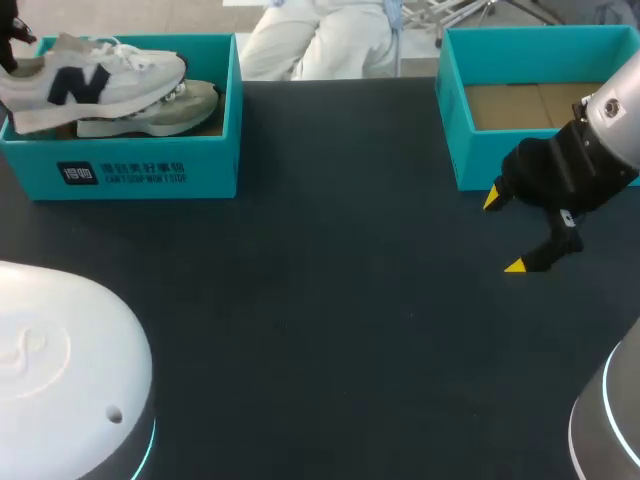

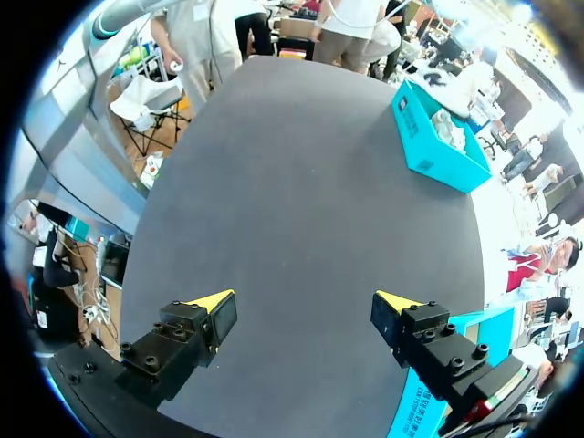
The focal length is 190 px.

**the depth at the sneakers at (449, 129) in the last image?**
around 47.5 centimetres

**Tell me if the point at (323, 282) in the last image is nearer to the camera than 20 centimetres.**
no

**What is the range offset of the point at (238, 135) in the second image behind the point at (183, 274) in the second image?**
around 13.1 centimetres

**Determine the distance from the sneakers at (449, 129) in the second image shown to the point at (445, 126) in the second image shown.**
around 2.0 centimetres

